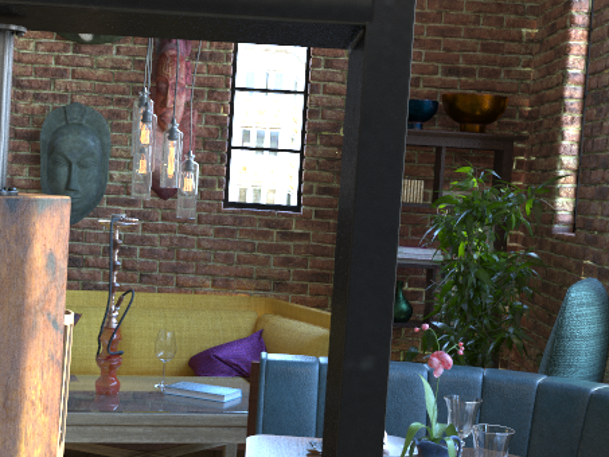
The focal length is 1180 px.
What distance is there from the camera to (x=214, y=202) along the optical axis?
6.21 meters

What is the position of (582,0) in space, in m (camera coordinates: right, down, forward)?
(1.27, -1.05, 5.55)

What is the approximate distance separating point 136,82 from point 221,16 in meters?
6.00

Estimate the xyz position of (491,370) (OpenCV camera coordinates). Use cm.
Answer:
(59, 45, 378)

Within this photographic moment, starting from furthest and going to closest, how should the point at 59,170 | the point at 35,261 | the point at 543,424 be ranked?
the point at 59,170 → the point at 543,424 → the point at 35,261

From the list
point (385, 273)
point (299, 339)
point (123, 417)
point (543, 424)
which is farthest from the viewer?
point (299, 339)

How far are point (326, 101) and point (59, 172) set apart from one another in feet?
4.69

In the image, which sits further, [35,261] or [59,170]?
[59,170]

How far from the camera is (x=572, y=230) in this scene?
5598mm

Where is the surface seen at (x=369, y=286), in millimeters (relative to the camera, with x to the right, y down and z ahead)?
(14, 13, 268)

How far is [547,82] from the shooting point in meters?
5.86

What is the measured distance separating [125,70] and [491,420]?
325cm

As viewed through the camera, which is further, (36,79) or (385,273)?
(36,79)

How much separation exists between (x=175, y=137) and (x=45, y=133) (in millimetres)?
1751

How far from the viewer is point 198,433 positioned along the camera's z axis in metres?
4.37

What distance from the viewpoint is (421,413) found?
368cm

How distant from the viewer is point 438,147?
237 inches

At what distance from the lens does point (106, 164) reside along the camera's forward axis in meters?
6.12

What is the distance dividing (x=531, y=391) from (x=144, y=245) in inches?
118

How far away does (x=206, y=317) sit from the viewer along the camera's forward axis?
5.99 m

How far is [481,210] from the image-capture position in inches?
198

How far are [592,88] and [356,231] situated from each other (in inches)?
196

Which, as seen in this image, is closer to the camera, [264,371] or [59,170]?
[264,371]
